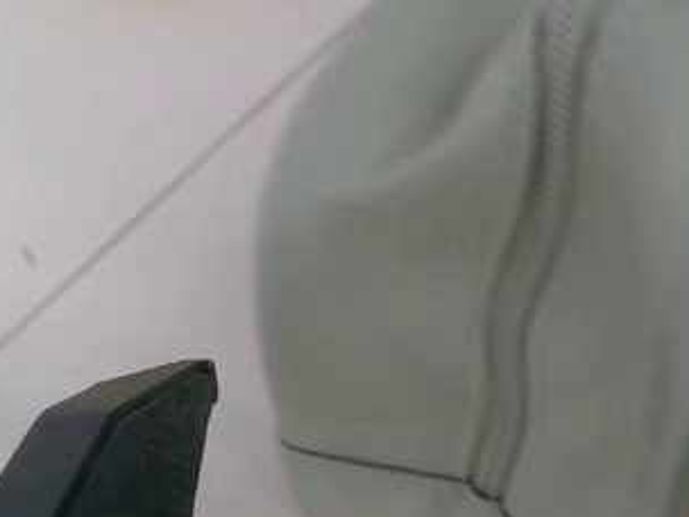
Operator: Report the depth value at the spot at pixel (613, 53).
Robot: 9.7 cm.
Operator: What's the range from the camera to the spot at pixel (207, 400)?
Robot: 10.8 cm.
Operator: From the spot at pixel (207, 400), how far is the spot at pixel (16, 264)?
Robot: 23.4 cm.
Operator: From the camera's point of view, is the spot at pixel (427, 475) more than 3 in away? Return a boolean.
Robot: True
